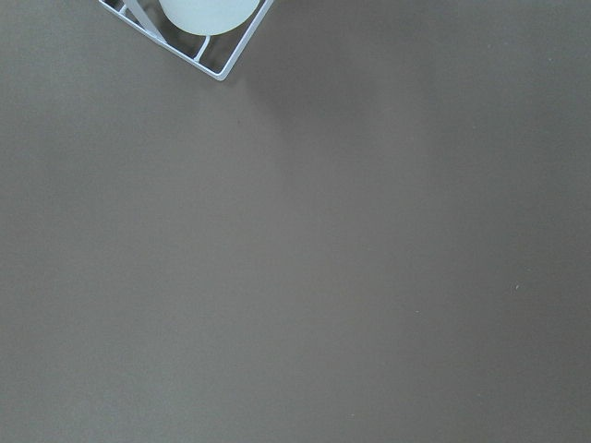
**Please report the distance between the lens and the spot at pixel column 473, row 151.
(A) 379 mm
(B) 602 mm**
(A)

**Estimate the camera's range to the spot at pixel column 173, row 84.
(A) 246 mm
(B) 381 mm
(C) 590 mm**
(B)

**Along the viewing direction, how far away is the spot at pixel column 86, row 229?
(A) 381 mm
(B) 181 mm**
(A)

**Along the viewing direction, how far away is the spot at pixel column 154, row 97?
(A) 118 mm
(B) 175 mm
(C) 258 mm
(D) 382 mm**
(D)

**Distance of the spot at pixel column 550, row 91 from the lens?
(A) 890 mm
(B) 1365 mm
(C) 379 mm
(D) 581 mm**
(C)

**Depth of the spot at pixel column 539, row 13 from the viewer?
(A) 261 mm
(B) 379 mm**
(B)

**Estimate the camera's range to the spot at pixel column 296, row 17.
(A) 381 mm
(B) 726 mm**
(A)

